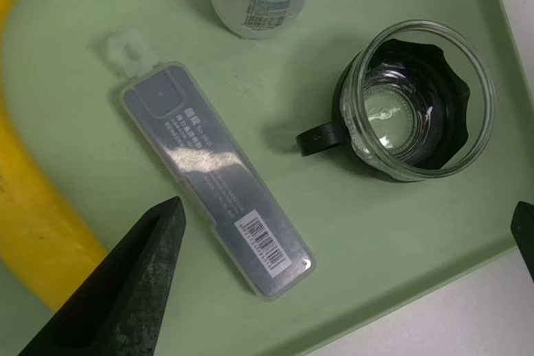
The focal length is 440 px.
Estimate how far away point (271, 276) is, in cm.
22.5
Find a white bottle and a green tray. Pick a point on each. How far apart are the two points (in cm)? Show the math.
White bottle: at (256, 1), depth: about 19.5 cm
Green tray: at (397, 235), depth: about 26.1 cm
Gap in the image plane: about 12.9 cm
Depth gap = 26.1 - 19.5 = 6.6 cm
Total distance = sqrt(gap in the image plane^2 + depth gap^2) = sqrt(12.9^2 + 6.6^2) = 14.5 cm
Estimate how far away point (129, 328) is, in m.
0.084
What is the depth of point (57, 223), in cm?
18.2
